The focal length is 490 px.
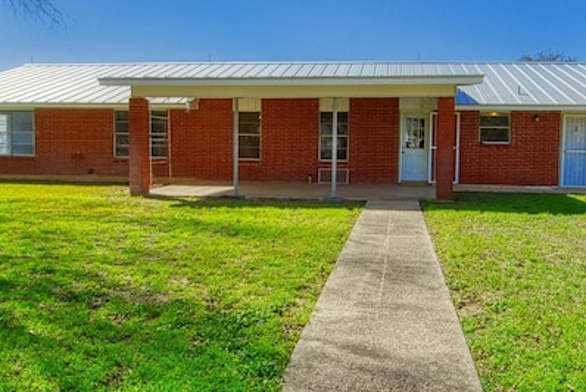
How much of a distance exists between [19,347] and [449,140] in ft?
31.3

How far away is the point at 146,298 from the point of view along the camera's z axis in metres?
5.01

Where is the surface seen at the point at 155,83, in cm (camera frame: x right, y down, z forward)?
(-333, -276, 1198)

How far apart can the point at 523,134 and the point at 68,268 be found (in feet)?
41.8

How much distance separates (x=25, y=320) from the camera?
174 inches

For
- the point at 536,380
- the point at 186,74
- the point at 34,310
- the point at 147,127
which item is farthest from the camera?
the point at 186,74

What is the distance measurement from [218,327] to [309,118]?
11544mm

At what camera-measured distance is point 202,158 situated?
53.1ft

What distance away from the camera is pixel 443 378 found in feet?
10.8

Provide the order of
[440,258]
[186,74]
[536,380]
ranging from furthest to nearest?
[186,74]
[440,258]
[536,380]

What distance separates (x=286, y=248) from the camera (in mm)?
7079

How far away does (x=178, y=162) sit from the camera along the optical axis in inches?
644

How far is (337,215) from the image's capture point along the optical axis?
9.89m

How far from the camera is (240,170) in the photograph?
52.4 feet

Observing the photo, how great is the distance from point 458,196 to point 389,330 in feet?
30.0

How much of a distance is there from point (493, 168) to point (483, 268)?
933 centimetres

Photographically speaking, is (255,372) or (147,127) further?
(147,127)

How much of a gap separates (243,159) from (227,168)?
611mm

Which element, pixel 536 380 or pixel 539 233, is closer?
pixel 536 380

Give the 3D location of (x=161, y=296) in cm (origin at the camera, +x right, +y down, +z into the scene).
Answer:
(-129, 99, 504)

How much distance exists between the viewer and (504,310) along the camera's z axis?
180 inches

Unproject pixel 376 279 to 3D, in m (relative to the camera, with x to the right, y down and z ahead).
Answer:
(0.96, 0.94, 5.63)

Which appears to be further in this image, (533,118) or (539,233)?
(533,118)
